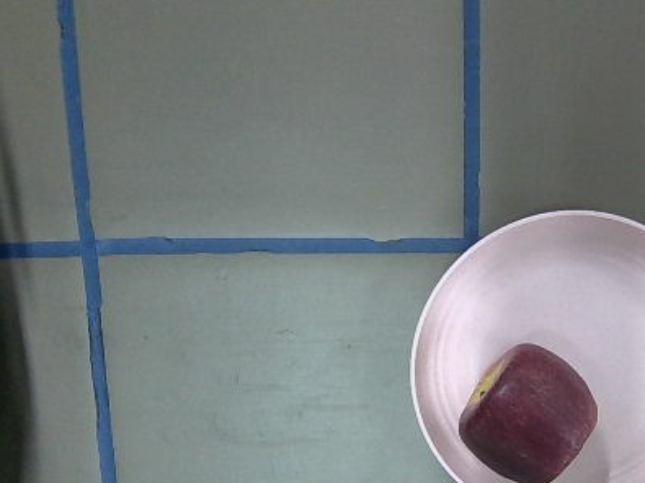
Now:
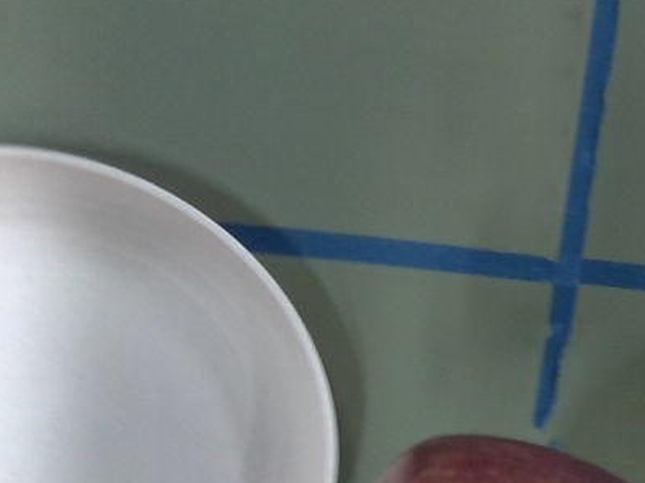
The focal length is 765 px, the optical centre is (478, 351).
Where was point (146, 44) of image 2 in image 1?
[613, 146]
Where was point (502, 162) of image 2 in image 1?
out of view
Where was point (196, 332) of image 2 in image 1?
[644, 298]
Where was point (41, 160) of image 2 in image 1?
[579, 216]
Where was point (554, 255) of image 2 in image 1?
out of view
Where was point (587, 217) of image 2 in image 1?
out of view
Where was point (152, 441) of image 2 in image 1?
[620, 361]
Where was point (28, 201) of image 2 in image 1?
[564, 237]
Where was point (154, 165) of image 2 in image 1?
[617, 210]
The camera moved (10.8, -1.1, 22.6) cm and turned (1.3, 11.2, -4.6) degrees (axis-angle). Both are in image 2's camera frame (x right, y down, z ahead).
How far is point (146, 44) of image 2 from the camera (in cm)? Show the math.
Match in image 1: (613, 146)
Lens distortion: small
With the camera's turn undone = (613, 146) rotated by (-1.3, -11.2, 4.6) degrees = (477, 173)
Parallax in x = 477 - 146 = 331 px
Pixels from centre = 477 - 478 = -1 px
Depth = (focal length · move right - pixels from centre · move ahead) / parallax = (765 · 10.8 - (-1) · 22.6) / 331 = (8262 - (-22.6)) / 331 = 8284.6 / 331 = 25.0 cm
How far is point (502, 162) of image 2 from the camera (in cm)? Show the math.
Match in image 1: out of view, so can't triangulate
Depth ≈ 27.8 cm
